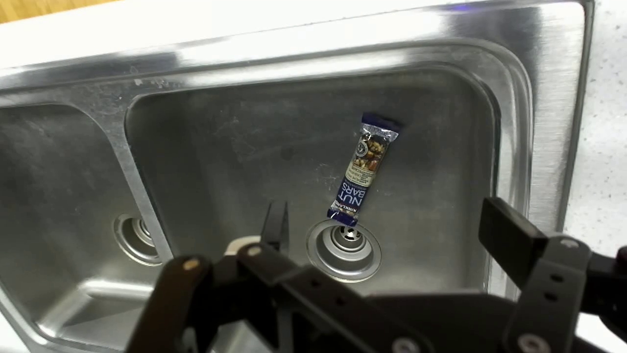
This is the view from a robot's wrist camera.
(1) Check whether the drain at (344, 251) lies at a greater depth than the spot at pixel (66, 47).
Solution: Yes.
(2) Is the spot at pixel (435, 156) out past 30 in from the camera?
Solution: No.
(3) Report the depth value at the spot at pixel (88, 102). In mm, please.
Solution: 366 mm.
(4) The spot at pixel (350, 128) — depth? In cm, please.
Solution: 43.6 cm.
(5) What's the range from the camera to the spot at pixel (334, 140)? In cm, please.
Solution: 45.1 cm.
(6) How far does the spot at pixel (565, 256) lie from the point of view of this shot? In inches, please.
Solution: 4.1 in.
